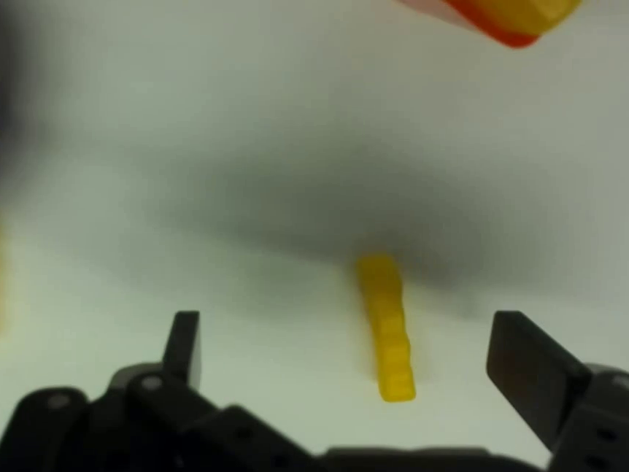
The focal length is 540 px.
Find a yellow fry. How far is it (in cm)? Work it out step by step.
Location: (387, 328)
Opposite edges: (374, 254), (403, 401)
Span in the image = √((403 − 374)² + (401 − 254)²) = 150 px
Actual span ≈ 5.2 cm
Distance from the camera = focal length × actual span / span in the image = 540 × 5.2 / 150 = 18.7 cm
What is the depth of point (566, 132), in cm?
15.2
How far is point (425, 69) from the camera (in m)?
0.150
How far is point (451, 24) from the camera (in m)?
0.145
